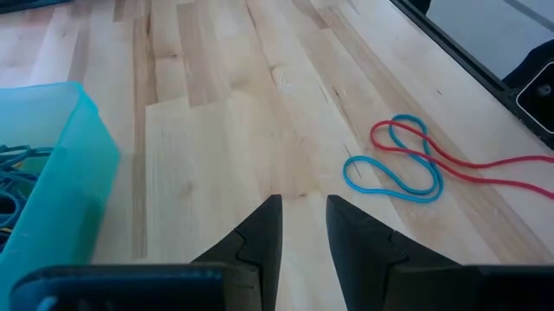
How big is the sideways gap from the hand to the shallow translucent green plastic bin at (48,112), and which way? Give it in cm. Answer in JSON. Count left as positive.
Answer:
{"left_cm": 19.1}
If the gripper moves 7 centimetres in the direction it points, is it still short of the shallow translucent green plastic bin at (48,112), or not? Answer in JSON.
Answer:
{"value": true}
